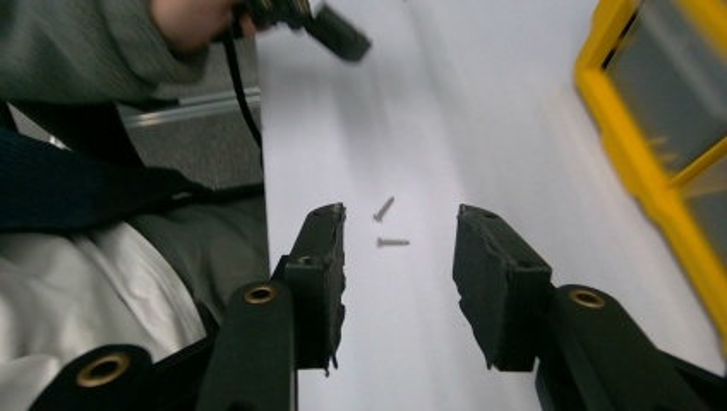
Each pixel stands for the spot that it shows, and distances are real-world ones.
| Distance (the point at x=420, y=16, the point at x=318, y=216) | 38.0 cm. |
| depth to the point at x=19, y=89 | 29.3 cm. |
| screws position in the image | x=391, y=242 |
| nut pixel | No nut in view. |
